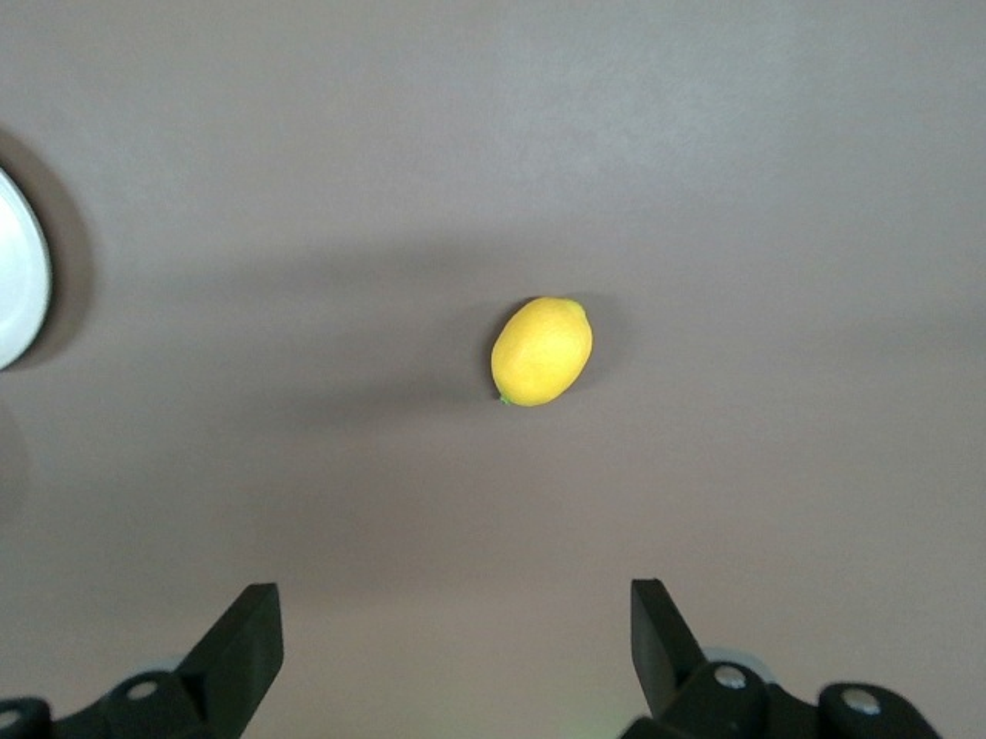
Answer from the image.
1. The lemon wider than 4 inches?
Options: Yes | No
No
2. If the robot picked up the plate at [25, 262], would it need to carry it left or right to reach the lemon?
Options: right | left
right
